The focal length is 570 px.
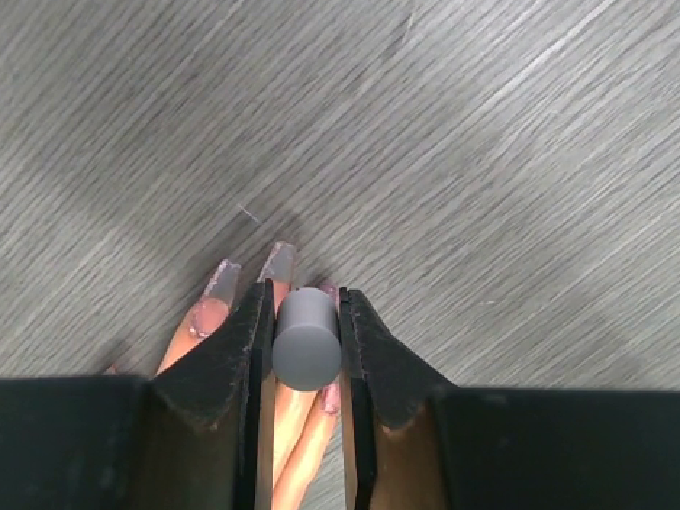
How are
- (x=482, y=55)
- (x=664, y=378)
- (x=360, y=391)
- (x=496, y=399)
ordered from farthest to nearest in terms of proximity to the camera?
(x=664, y=378) → (x=482, y=55) → (x=360, y=391) → (x=496, y=399)

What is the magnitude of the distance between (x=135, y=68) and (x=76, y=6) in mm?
21

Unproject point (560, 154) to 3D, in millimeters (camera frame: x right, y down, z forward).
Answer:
(66, -30, 172)

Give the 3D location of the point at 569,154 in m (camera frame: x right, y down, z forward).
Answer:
(0.069, -0.030, 0.172)

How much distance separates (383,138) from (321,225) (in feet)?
0.108

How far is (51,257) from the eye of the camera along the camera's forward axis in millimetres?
175

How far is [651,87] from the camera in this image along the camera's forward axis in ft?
0.540

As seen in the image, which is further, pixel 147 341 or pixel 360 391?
pixel 147 341

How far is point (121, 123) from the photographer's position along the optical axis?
0.520ft

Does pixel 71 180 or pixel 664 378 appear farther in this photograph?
pixel 664 378

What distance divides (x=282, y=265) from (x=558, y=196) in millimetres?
89

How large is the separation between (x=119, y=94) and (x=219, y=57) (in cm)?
3.0

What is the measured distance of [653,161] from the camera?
0.574 ft

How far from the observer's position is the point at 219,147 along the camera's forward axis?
0.537 ft

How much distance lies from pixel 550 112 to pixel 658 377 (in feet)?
0.377

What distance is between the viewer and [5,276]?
177 mm

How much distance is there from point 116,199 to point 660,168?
16.7 centimetres

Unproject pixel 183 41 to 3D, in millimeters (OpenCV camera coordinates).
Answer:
(-42, -58, 150)

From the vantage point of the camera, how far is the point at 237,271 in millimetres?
166

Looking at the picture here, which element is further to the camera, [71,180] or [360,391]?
[71,180]

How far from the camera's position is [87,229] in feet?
0.564

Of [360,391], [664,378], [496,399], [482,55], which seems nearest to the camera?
[496,399]

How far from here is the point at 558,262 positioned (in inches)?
7.43
